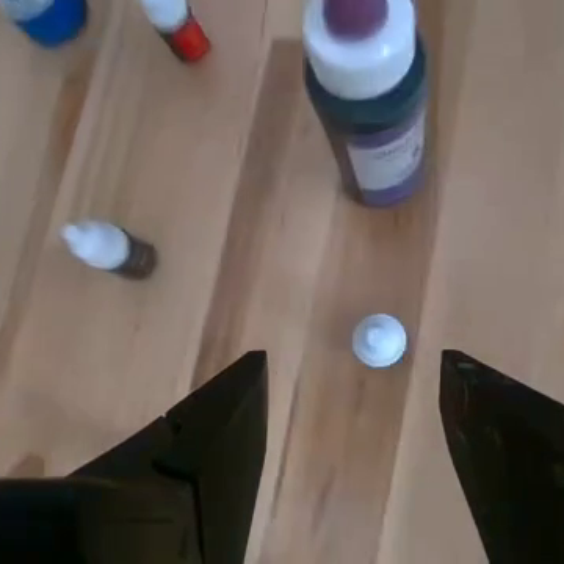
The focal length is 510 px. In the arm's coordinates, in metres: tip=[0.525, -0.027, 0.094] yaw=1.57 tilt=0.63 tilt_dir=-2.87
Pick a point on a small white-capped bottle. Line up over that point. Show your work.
Small white-capped bottle: at (379, 339)
Where the gripper would land: (383, 387)
Error right in the picture: about 0.001 m
Error up in the picture: about 0.014 m
Picture right, in the arm's axes = (cos(yaw), sin(yaw)) = (cos(1.57), sin(1.57)) = (0.001, 1.000)
Picture up, in the arm's axes = (-sin(yaw), cos(yaw)) = (-1.000, 0.001)
Move = error right * picture right + error up * picture up = 0.001 * (0.001, 1.000) + 0.014 * (-1.000, 0.001) = (-0.014, 0.001) m
Goal = tip + move = (0.525, -0.027) + (-0.014, 0.001) = (0.511, -0.026) m
Length of the move = sqrt((-0.014)^2 + 0.001^2) = 0.014 m
Already lined up (within 0.02 m)? 0.014 < 0.02, so yes
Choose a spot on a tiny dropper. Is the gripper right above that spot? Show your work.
Tiny dropper: at (108, 248)
Where the gripper would land: (383, 387)
Error right in the picture: about -0.100 m
Error up in the picture: about 0.051 m
Picture right, in the arm's axes = (cos(yaw), sin(yaw)) = (cos(1.57), sin(1.57)) = (0.001, 1.000)
Picture up, in the arm's axes = (-sin(yaw), cos(yaw)) = (-1.000, 0.001)
Move = error right * picture right + error up * picture up = -0.100 * (0.001, 1.000) + 0.051 * (-1.000, 0.001) = (-0.051, -0.100) m
Goal = tip + move = (0.525, -0.027) + (-0.051, -0.100) = (0.474, -0.127) m
Length of the move = sqrt((-0.051)^2 + (-0.100)^2) = 0.112 m
Lined up (within 0.02 m)? 0.112 >= 0.02, so no
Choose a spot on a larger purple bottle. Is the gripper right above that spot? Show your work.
Larger purple bottle: at (367, 96)
Where the gripper would land: (383, 387)
Error right in the picture: about 0.003 m
Error up in the picture: about 0.069 m
Picture right, in the arm's axes = (cos(yaw), sin(yaw)) = (cos(1.57), sin(1.57)) = (0.001, 1.000)
Picture up, in the arm's axes = (-sin(yaw), cos(yaw)) = (-1.000, 0.001)
Move = error right * picture right + error up * picture up = 0.003 * (0.001, 1.000) + 0.069 * (-1.000, 0.001) = (-0.069, 0.003) m
Goal = tip + move = (0.525, -0.027) + (-0.069, 0.003) = (0.456, -0.024) m
Length of the move = sqrt((-0.069)^2 + 0.003^2) = 0.069 m
Lined up (within 0.02 m)? 0.069 >= 0.02, so no
